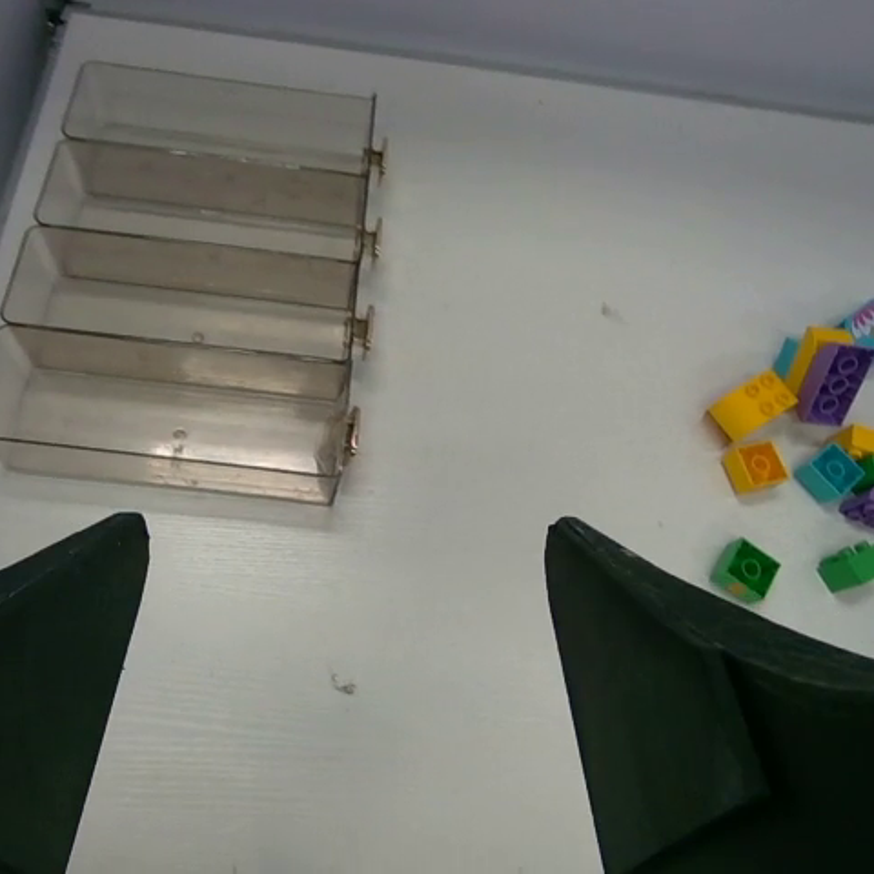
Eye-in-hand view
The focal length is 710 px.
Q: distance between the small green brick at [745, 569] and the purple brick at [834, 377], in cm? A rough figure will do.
My estimate is 16 centimetres.
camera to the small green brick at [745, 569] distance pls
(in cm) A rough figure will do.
I'd say 48 centimetres.
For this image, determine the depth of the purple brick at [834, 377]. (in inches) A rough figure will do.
Roughly 20 inches from the viewpoint.
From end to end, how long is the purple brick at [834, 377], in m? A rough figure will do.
close to 0.06 metres
